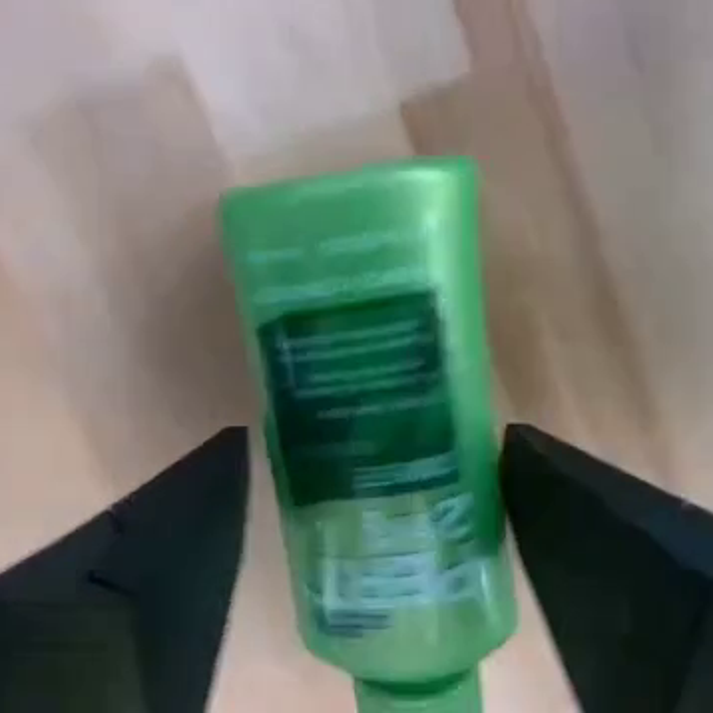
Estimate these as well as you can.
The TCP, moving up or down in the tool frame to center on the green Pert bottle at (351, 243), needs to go 4.0 centimetres up.
